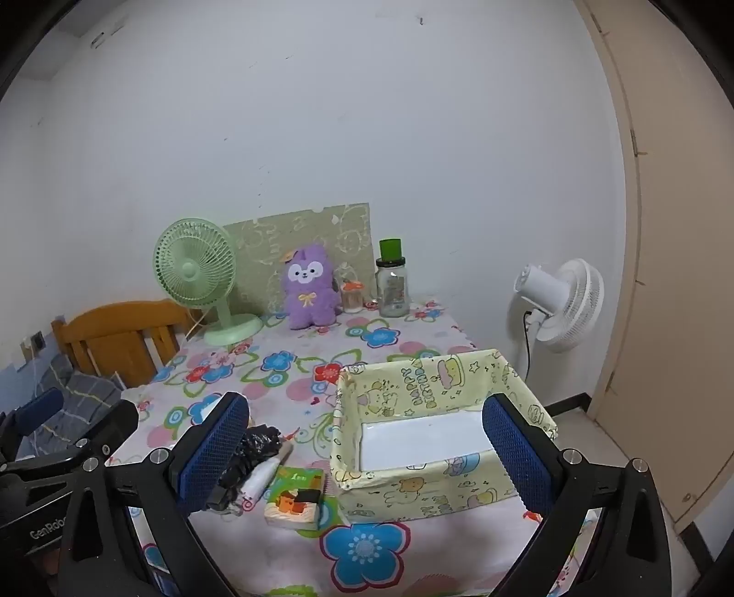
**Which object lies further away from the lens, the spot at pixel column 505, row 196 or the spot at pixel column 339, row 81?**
The more distant is the spot at pixel column 505, row 196.

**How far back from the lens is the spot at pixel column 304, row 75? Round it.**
Roughly 57 cm from the viewpoint.

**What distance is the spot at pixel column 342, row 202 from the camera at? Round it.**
Estimated at 73 cm.

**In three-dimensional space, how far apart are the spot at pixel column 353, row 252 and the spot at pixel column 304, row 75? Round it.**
Close to 56 cm.

